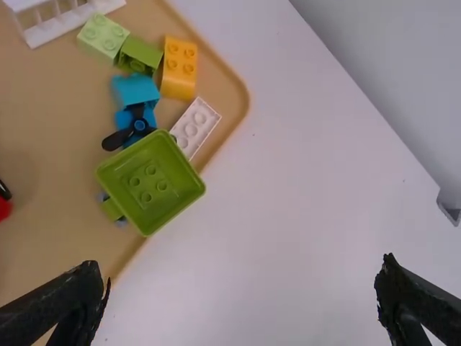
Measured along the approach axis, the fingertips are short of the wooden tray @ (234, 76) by 0.255 meters.
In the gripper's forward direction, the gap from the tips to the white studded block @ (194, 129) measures 0.199 meters.
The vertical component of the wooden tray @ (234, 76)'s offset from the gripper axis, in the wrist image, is 0.034 meters up.
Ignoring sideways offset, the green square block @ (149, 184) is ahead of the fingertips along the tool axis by 0.141 meters.
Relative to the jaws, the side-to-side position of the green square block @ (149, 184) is 0.074 meters to the left.
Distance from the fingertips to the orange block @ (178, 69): 0.227 meters.
